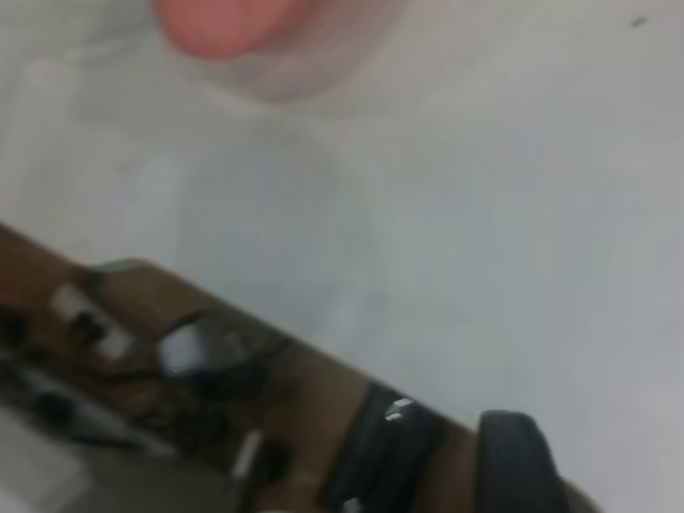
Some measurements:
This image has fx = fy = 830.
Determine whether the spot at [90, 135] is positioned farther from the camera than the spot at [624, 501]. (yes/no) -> Yes
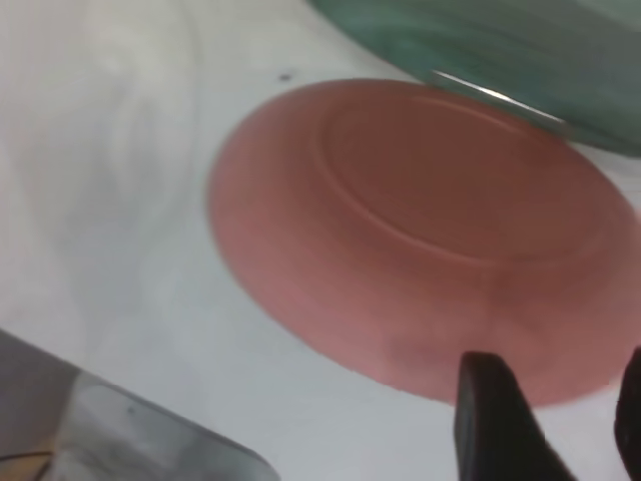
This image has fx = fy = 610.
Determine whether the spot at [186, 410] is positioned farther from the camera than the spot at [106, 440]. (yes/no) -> No
